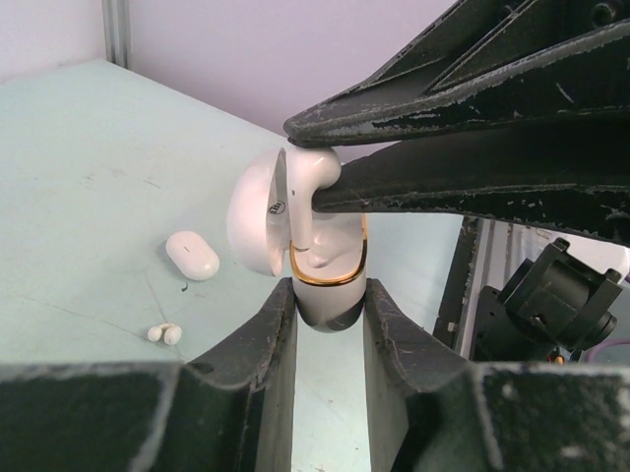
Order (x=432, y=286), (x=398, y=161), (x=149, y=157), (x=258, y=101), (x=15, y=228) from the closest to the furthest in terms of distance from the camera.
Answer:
(x=398, y=161) < (x=15, y=228) < (x=432, y=286) < (x=149, y=157) < (x=258, y=101)

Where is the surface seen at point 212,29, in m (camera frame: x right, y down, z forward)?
(-0.172, -0.349, 0.720)

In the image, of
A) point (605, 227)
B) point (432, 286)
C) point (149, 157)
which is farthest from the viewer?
point (149, 157)

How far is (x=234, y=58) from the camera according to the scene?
732mm

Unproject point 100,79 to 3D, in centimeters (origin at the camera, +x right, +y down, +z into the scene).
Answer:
(-35.7, -26.3, 72.7)

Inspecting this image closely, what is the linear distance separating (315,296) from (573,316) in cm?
31.0

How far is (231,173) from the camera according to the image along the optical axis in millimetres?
603

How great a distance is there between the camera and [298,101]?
28.59 inches

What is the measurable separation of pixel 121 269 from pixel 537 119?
42.8 cm

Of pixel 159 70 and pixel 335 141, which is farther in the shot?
pixel 159 70

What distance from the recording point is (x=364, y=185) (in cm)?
11.0

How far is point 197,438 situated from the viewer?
0.046 meters

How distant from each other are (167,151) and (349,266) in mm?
553

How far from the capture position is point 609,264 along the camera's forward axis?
33.6cm

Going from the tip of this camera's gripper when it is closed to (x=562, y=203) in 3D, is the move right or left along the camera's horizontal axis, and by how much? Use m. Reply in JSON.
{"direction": "right", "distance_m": 0.049}

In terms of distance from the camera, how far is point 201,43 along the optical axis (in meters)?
0.743

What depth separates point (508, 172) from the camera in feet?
0.314

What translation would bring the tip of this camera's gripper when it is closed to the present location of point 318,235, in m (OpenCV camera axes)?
(-0.006, -0.018, -0.031)

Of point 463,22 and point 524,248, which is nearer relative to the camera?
point 463,22

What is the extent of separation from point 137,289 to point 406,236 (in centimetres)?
34.5

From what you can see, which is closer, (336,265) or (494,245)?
(336,265)

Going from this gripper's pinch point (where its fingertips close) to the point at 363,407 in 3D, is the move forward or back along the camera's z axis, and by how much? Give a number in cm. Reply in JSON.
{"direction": "forward", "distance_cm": 22.6}

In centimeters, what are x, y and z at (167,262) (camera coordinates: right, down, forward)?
(-15.4, 2.7, 45.5)

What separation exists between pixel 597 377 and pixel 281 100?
0.751 meters

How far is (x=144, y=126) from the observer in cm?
64.6

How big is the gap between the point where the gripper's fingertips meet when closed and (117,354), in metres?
0.288

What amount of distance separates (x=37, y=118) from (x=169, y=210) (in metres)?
0.257
